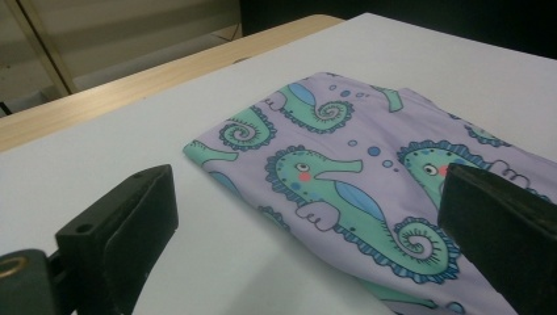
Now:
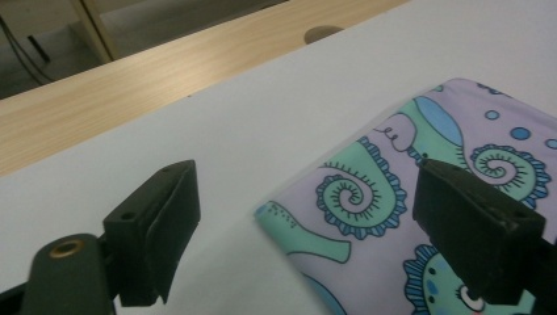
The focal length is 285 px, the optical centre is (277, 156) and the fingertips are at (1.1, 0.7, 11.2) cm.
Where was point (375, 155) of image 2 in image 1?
[258, 113]
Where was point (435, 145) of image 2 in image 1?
[298, 106]
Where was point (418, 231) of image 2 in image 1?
[279, 145]
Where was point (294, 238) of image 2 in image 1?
[206, 155]
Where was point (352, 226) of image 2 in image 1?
[240, 146]
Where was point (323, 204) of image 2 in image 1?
[223, 137]
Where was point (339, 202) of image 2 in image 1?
[233, 136]
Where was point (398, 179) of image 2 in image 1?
[273, 124]
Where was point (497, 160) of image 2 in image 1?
[331, 108]
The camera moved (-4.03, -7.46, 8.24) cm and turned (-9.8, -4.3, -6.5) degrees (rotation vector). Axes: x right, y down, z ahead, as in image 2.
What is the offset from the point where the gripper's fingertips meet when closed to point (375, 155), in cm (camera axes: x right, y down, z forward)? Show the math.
Same point in image 1: (258, 113)
Lens distortion: small
With the camera's turn undone = (258, 113) rotated by (9.8, 4.3, 6.5) degrees = (287, 61)
Shift in y = 61 - 155 = -94 px
Pixels from centre = 61 - 156 = -95 px
Depth = (focal length * move down - pixels from centre * move ahead) / shift = (285 * (-7.46) - (-95) * 8.24) / (-94) = (-2126.1 - (-782.8)) / (-94) = -1343.3 / (-94) = 14.3 cm
Right of the camera = (x - centre x) * depth / focal length = (375 - 277) * 14.3 / 285 = 4.9 cm
Down from the camera = (y - centre y) * depth / focal length = (155 - 156) * 14.3 / 285 = -0.1 cm
From the fingertips = (right, down, depth) - fingertips = (4.9, -0.1, 14.3) - (1.1, 0.7, 11.2) = (3.8, -0.8, 3.1) cm
Would the fingertips close on that exact spot? no
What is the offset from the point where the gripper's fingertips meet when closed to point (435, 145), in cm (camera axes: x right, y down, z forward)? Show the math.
Same point in image 1: (298, 106)
Lens distortion: small
With the camera's turn undone = (298, 106) rotated by (9.8, 4.3, 6.5) degrees = (330, 57)
Shift in x = 330 - 435 = -105 px
Pixels from centre = 330 - 277 = 53 px
Depth = (focal length * move right - pixels from centre * move ahead) / shift = (285 * (-4.03) - 53 * 8.24) / (-105) = (-1148.55 - 436.72) / (-105) = -1585.27 / (-105) = 15.1 cm
Right of the camera = (x - centre x) * depth / focal length = (435 - 277) * 15.1 / 285 = 8.4 cm
Down from the camera = (y - centre y) * depth / focal length = (145 - 156) * 15.1 / 285 = -0.6 cm
From the fingertips = (right, down, depth) - fingertips = (8.4, -0.6, 15.1) - (1.1, 0.7, 11.2) = (7.3, -1.3, 3.9) cm
Would the fingertips close on that exact spot? no
